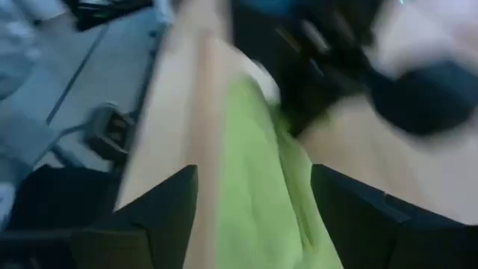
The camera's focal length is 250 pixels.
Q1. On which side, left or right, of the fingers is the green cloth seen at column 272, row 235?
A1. right

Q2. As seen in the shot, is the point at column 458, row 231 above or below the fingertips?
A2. below

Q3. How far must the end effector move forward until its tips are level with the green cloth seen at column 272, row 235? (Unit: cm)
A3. roughly 3.8 cm

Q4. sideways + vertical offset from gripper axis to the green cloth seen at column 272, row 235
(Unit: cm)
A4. 1.4 cm to the right / 6.9 cm down

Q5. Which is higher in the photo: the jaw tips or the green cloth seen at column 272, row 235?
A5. the jaw tips

